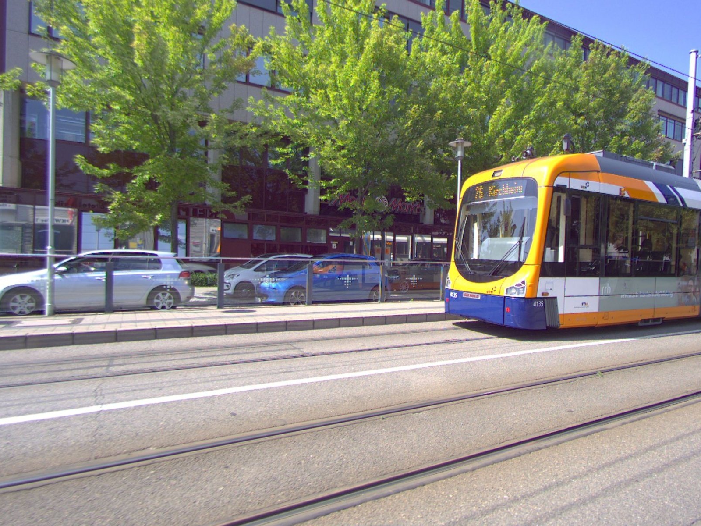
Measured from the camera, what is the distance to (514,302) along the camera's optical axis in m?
7.29

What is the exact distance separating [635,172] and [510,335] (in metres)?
4.22

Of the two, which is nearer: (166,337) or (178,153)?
(166,337)

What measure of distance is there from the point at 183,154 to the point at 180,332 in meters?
7.35

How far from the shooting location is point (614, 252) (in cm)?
820

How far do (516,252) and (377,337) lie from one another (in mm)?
3120

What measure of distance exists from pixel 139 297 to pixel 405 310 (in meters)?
6.15

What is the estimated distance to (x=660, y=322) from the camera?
857 centimetres

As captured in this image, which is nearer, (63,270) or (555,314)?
(555,314)

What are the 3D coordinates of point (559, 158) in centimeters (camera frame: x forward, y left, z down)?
(732, -366, -175)

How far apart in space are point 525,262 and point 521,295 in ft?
1.85

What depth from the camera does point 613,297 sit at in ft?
25.8

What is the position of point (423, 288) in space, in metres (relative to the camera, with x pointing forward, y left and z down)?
(18.17, -3.10, 1.04)

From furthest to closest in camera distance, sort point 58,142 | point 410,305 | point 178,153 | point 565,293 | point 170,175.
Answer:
1. point 58,142
2. point 178,153
3. point 170,175
4. point 410,305
5. point 565,293

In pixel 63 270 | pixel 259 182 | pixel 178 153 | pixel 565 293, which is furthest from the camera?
pixel 259 182

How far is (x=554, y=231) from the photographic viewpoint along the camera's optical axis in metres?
7.13

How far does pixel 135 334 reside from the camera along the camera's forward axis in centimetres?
652

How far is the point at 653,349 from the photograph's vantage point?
613 centimetres

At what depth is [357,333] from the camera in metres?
7.12

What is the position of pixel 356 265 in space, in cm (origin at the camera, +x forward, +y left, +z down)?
(1273, -21, 6)

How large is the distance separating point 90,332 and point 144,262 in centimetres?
441

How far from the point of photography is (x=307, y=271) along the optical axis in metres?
10.2

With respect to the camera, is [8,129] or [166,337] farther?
[8,129]
